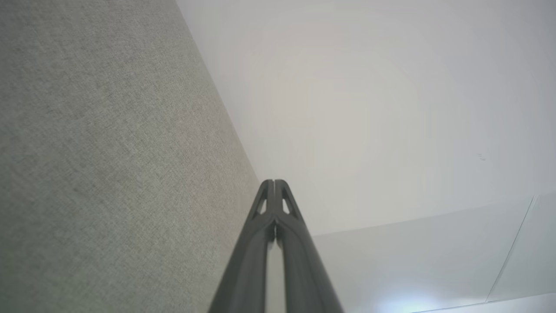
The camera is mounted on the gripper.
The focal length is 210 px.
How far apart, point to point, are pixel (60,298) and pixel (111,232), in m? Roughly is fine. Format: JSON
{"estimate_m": 0.04}
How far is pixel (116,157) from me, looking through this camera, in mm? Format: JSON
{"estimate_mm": 161}
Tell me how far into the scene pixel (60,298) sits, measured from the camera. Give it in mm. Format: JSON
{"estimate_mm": 112}
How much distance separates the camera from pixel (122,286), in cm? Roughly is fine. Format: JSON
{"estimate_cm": 14}
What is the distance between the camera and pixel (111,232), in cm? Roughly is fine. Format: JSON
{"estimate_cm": 15}
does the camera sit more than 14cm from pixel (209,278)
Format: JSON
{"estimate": true}
